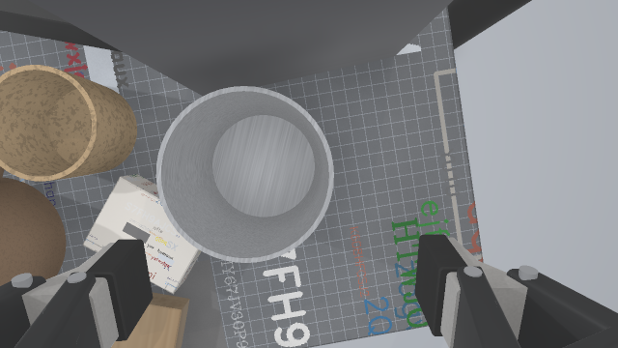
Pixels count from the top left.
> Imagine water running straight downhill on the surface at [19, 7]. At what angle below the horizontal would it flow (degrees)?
0 deg
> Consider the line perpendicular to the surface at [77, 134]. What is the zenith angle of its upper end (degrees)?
0 deg
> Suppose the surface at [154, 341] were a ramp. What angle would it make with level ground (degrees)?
0 deg
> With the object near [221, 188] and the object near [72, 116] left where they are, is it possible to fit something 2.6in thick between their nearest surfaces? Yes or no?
no
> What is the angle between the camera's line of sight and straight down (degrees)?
4 deg
